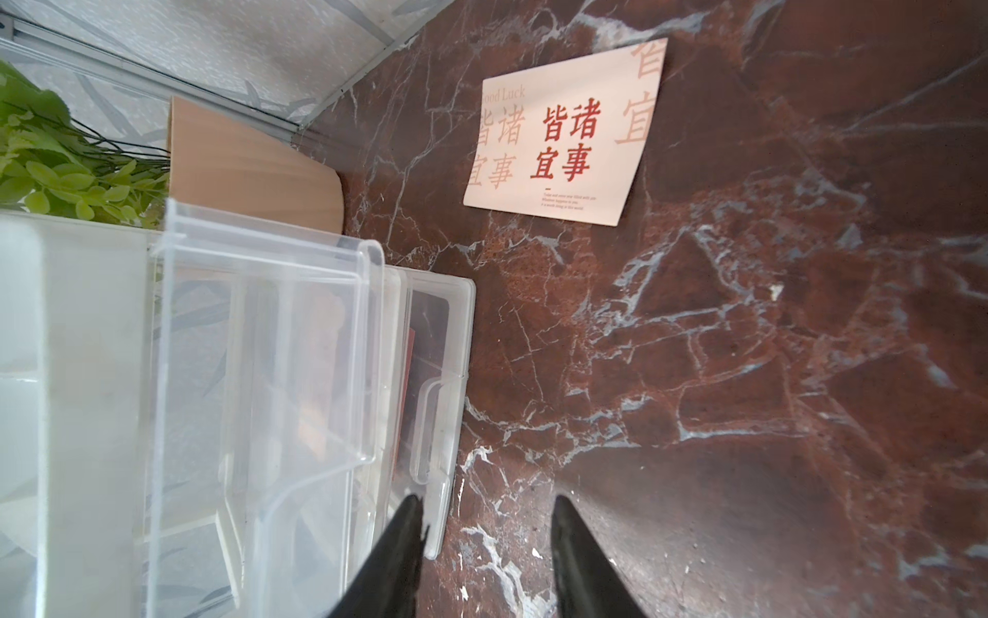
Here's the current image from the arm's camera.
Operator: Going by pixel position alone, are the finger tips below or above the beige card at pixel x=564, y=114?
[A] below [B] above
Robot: [A]
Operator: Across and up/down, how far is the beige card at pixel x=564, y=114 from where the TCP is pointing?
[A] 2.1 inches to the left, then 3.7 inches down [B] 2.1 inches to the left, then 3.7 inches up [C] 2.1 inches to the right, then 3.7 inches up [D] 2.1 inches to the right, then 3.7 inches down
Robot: [C]
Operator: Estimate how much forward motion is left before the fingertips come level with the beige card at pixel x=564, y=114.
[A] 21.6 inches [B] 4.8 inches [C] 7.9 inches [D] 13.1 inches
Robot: [C]
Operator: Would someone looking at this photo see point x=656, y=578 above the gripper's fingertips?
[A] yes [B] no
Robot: [B]
